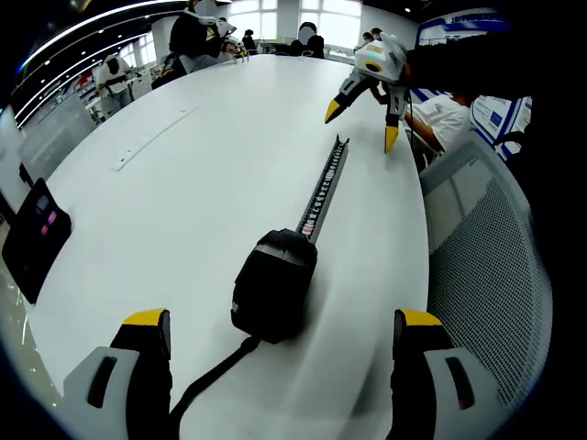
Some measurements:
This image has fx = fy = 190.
**Compare the point at (366, 367) with the point at (251, 163): which one is closer to the camera?**
The point at (366, 367).

**In terms of depth, which comes first from the camera: the point at (409, 183) or the thin black strap near (215, 376)?**
The thin black strap near (215, 376).

**Check which of the point at (318, 225) and the point at (236, 68) is farther from the camera.**
The point at (236, 68).

**Checking: how far is the point at (153, 280) from my camera right now?**
About 179 millimeters.

**Estimate how far the point at (318, 225) lies from the thin black strap near (215, 376) in the physical scene.**
About 199 millimeters.

